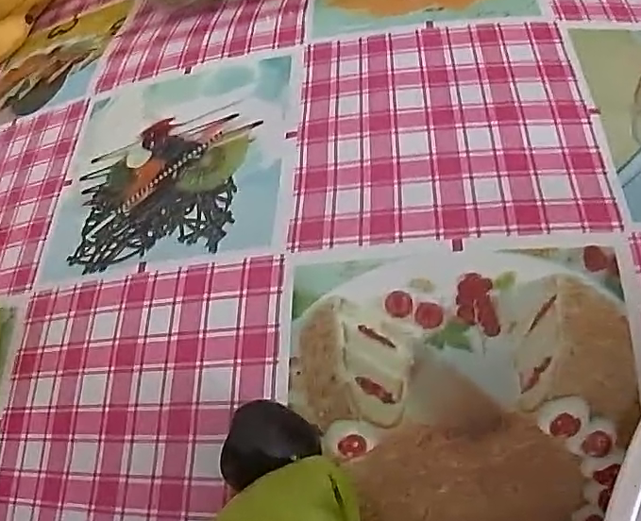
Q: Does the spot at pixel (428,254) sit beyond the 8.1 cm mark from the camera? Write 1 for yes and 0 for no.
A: 1
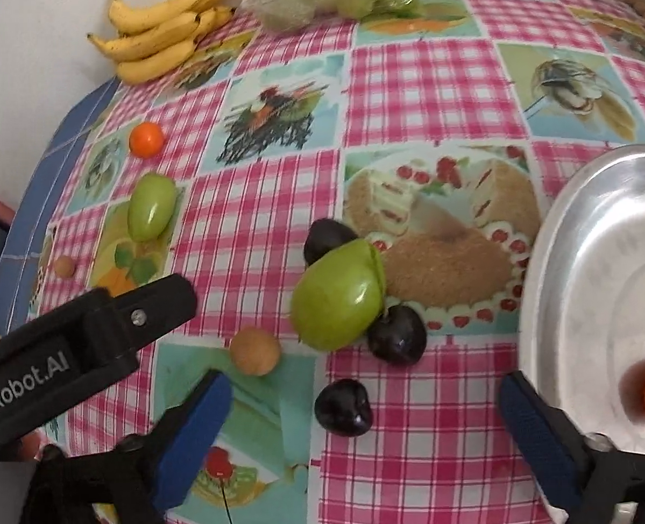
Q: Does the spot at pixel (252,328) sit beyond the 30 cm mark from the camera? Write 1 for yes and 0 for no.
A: 0
